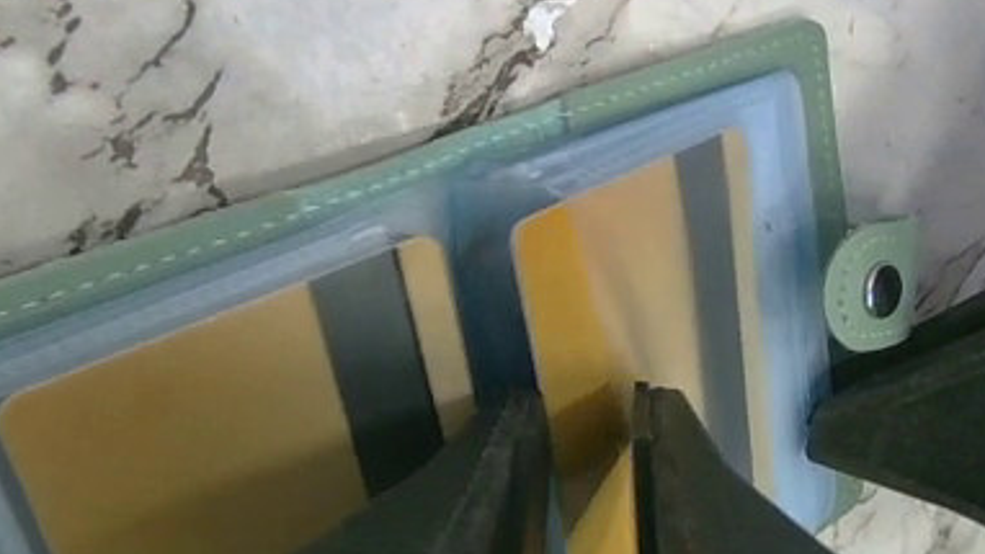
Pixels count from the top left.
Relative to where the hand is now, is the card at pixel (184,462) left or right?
Left.

